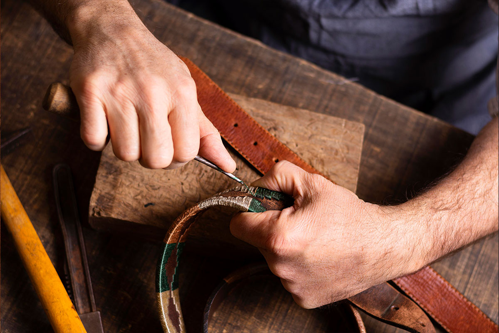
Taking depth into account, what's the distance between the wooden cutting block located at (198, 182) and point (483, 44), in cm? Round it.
37cm
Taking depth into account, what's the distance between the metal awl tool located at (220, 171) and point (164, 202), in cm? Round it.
7cm
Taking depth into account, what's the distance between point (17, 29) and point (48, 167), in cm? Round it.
15cm
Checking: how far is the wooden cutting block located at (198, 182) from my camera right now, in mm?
374mm
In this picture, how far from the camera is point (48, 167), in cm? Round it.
40cm
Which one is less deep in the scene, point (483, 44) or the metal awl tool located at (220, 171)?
The metal awl tool located at (220, 171)
